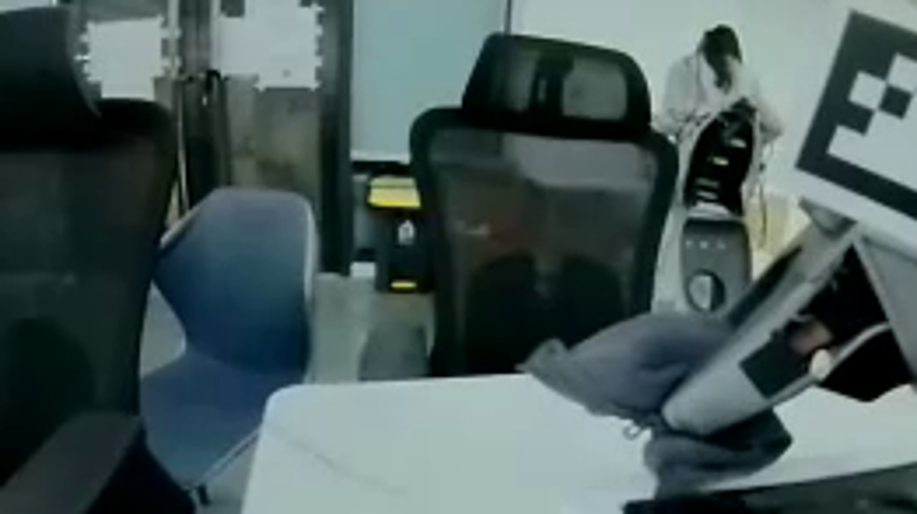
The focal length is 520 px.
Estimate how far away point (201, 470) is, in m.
0.80
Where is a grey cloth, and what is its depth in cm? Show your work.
Position in the image: (628, 372)
Opposite edges: (637, 426), (726, 327)
Span in the image = sqrt((726 - 637)^2 + (426 - 327)^2) = 133 px
Real span: about 6.3 cm
Depth = focal length * real span / span in the image = 520 * 6.3 / 133 = 24.6 cm
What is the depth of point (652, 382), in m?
0.23
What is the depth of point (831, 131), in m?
0.14
